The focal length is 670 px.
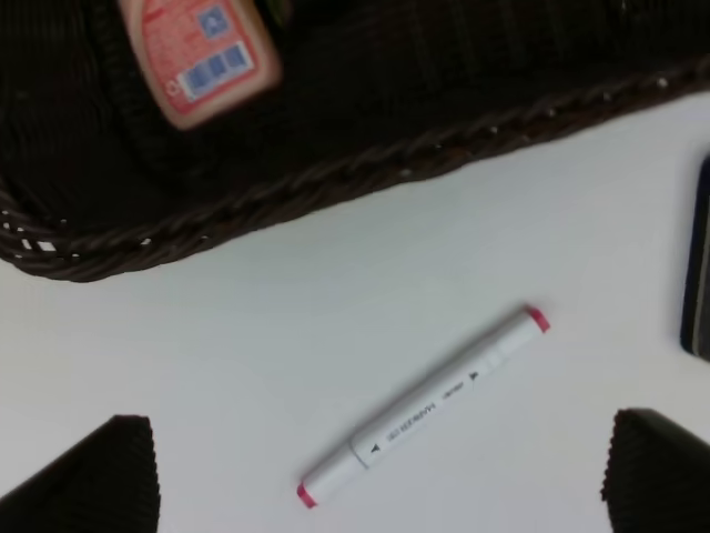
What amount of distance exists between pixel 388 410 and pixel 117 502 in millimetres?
232

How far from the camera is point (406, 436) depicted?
32.4cm

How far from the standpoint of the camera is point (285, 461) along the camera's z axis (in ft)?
1.06

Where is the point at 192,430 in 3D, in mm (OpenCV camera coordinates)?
(-79, 75, 318)

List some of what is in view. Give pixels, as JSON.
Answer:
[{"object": "pink bottle", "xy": [200, 50]}]

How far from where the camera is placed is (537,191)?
12.33 inches

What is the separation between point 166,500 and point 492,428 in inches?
9.32

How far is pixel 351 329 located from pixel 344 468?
0.07 m

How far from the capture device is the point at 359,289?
314 millimetres

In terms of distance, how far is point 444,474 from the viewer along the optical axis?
0.33 meters

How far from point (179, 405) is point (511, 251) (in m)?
0.17

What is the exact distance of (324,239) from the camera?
0.31m

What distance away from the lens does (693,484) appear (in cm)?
9.3

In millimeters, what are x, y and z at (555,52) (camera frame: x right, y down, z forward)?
(83, -93, 290)

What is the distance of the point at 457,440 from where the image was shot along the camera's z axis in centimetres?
32.8
